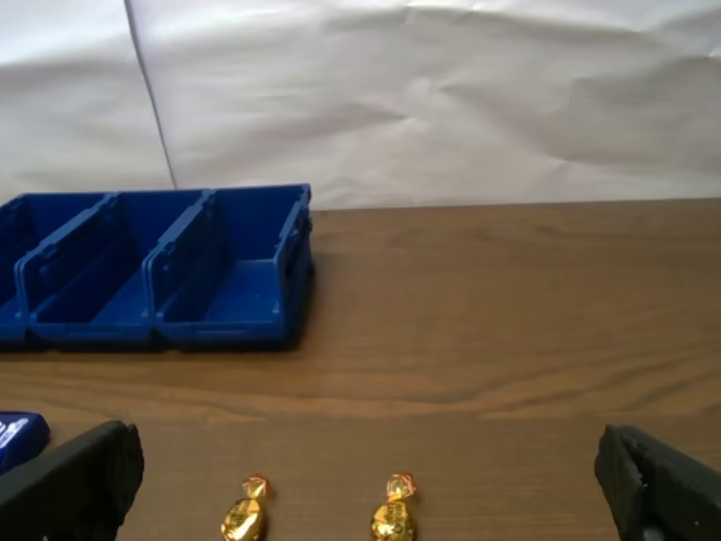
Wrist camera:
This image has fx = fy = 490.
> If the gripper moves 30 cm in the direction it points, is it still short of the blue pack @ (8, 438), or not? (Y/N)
N
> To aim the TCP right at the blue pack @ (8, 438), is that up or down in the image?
down
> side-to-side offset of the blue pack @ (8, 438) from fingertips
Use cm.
22.2 left
